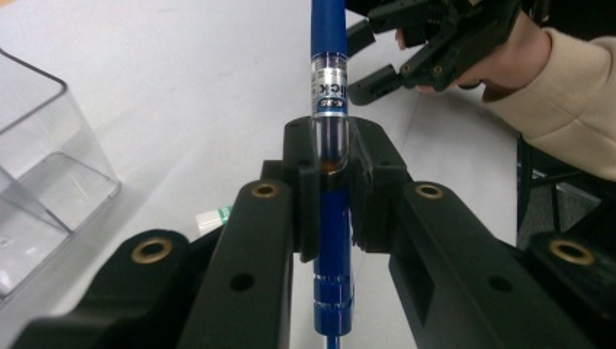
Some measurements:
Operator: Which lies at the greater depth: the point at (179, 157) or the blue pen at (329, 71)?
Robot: The point at (179, 157) is farther.
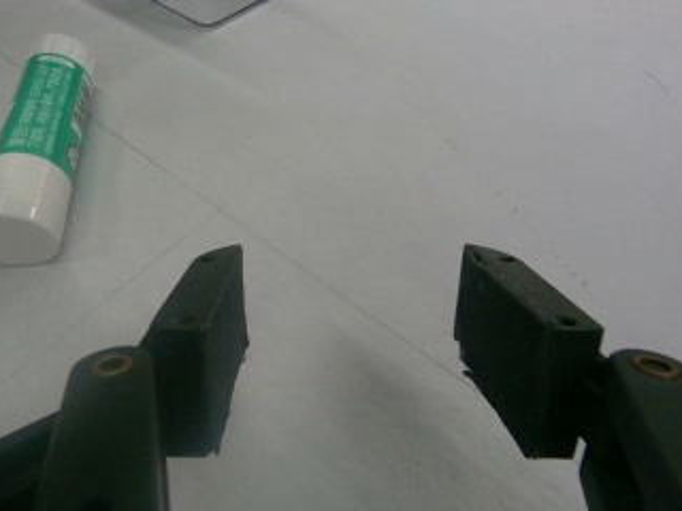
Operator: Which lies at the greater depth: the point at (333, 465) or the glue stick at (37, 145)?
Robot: The glue stick at (37, 145) is farther.
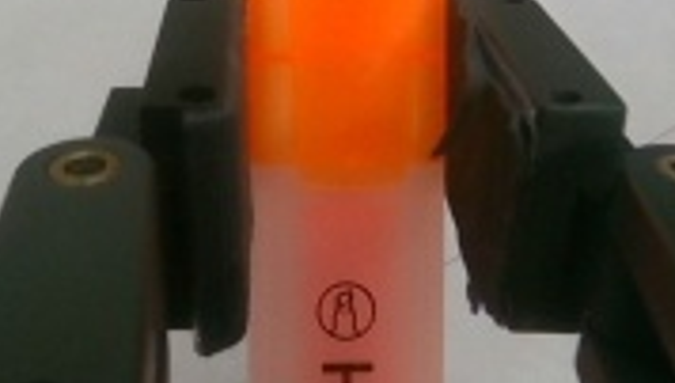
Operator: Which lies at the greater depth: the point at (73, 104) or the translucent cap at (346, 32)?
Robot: The point at (73, 104) is farther.
